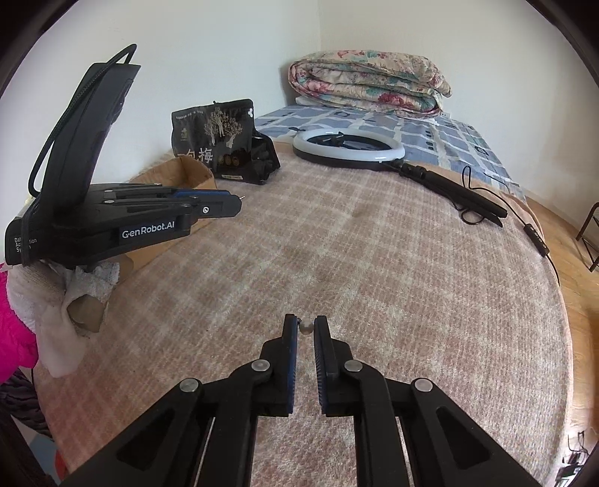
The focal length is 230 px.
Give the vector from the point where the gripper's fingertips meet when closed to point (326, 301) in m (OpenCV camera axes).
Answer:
(0.022, 0.001, 0.083)

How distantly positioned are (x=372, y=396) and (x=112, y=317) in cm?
29.1

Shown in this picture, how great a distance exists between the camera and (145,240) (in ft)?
0.305

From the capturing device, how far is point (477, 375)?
0.466 feet

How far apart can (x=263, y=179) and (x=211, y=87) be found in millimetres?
578

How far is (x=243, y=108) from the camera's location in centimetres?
28.9

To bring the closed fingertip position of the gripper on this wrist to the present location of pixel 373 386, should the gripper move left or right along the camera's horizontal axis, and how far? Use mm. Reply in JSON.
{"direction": "right", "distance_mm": 23}

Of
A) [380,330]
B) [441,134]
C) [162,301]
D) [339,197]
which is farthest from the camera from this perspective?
[441,134]

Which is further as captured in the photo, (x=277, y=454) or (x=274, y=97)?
(x=274, y=97)

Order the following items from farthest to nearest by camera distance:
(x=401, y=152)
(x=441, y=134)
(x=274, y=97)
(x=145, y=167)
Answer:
(x=274, y=97) → (x=441, y=134) → (x=145, y=167) → (x=401, y=152)

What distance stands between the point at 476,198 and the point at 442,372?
0.296m

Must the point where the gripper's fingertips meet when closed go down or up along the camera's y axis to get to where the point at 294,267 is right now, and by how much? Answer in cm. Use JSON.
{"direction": "up", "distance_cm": 2.9}

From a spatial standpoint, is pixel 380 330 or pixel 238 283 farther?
pixel 238 283

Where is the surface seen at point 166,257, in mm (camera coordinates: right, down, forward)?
(-176, -4, 265)

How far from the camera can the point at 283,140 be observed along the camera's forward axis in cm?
54.6

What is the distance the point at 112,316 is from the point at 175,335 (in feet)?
0.354

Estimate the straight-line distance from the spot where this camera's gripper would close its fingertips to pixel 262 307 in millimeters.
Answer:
90

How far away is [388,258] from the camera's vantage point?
0.243m

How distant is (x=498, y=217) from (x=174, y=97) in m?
0.859

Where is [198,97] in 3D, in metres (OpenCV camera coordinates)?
(-0.345, -0.546, 0.573)

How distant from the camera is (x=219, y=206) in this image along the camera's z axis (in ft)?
0.547

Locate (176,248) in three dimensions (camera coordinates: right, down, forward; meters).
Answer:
(-0.167, -0.017, 0.276)

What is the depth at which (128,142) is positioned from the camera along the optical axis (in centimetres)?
43.4

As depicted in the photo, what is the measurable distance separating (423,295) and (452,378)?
89mm

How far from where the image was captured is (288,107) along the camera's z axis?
968 millimetres

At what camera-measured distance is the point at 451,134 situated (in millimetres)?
709

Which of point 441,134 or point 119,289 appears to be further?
point 441,134
